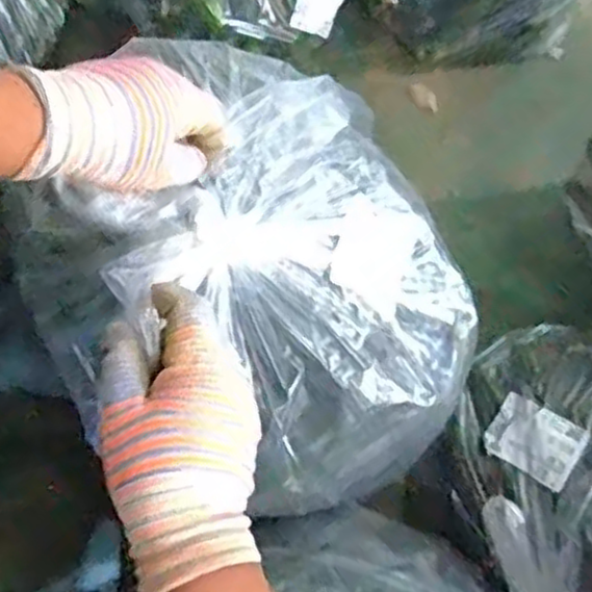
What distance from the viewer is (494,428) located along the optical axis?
63.8cm

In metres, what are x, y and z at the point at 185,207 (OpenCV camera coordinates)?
(-0.066, -0.053, 0.446)

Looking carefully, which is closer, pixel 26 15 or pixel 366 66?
pixel 26 15

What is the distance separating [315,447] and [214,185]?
182mm

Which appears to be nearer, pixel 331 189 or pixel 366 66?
pixel 331 189

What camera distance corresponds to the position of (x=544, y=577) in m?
0.592

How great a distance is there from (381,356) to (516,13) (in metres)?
0.459

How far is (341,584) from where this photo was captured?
510 mm

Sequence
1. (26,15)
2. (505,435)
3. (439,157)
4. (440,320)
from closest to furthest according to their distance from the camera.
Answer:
(440,320), (505,435), (26,15), (439,157)

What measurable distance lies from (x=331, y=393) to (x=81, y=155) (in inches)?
8.90

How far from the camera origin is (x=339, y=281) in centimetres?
49.1

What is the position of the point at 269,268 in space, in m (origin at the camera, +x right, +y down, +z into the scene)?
(-0.017, -0.018, 0.477)

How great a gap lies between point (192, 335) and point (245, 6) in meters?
0.420

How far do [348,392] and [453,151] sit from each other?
1.314ft

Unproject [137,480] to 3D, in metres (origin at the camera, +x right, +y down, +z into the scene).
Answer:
(-0.071, 0.082, 0.342)

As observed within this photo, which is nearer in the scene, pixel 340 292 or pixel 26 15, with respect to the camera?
pixel 340 292

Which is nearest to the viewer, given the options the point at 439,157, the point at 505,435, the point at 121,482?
the point at 121,482

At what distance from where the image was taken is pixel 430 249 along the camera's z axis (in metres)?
0.520

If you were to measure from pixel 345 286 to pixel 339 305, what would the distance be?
0.014 m

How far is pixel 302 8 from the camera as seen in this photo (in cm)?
70.2

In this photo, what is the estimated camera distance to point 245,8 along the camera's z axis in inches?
26.53

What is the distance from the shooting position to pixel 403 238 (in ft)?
1.693

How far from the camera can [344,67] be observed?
800 mm
